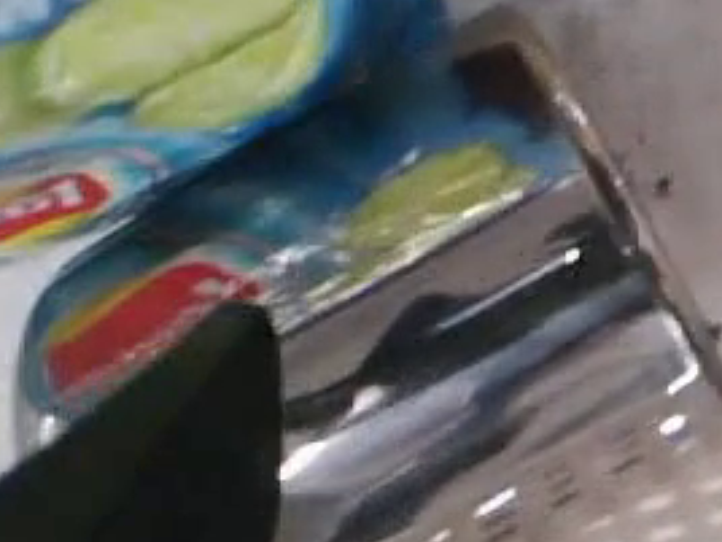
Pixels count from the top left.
the surface at (629, 20) → the surface at (564, 33) length: 1.1 centimeters
estimated depth of the surface at (564, 33): 20.7 centimeters
the surface at (629, 20) camera distance: 20.5 centimeters
